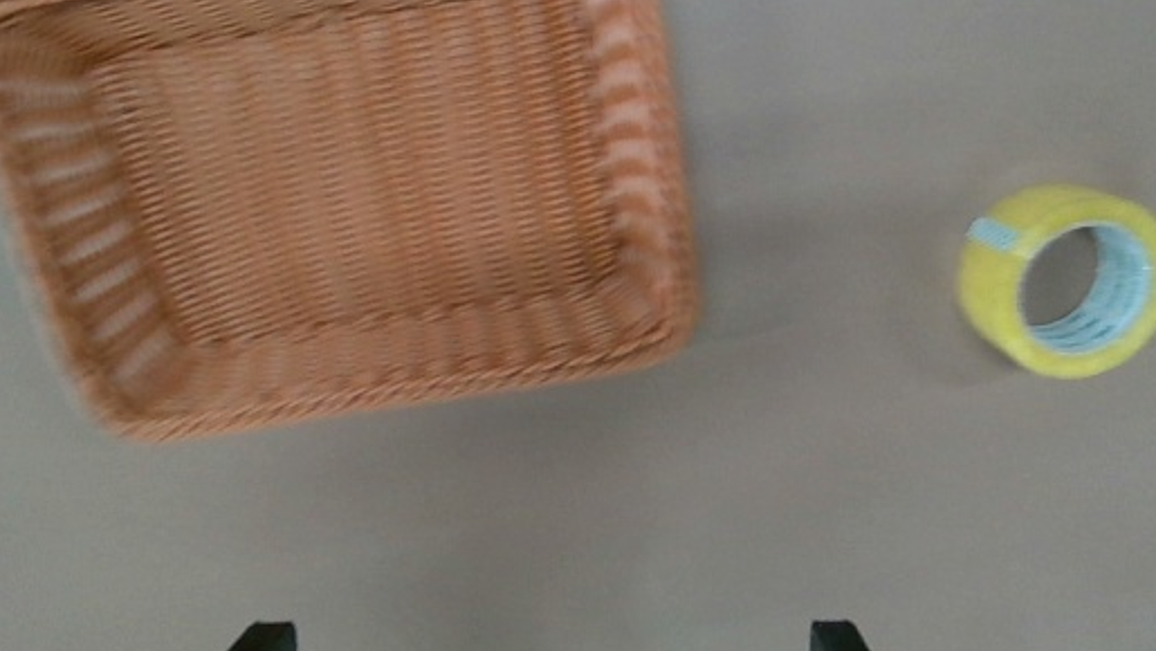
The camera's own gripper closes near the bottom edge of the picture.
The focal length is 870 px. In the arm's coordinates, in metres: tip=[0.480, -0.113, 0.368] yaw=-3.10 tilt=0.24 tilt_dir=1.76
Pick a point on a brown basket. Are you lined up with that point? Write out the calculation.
Brown basket: pixel (337, 169)
Where the gripper would land: (567, 218)
Offset right in the picture ≈ -0.130 m
Offset up in the picture ≈ 0.033 m
Picture right, in the arm's axes = (cos(yaw), sin(yaw)) = (cos(-3.10), sin(-3.10)) = (-0.999, -0.042)
Picture up, in the arm's axes = (-sin(yaw), cos(yaw)) = (0.042, -0.999)
Move = offset right × picture right + offset up × picture up = -0.130 × (-0.999, -0.042) + 0.033 × (0.042, -0.999) = (0.131, -0.028) m
Target = tip + move = (0.480, -0.113) + (0.131, -0.028) = (0.611, -0.141) m
Distance to move = √(0.131² + (-0.028)²) = 0.134 m
Lined up (within 0.02 m)? 0.134 ≥ 0.02, so no
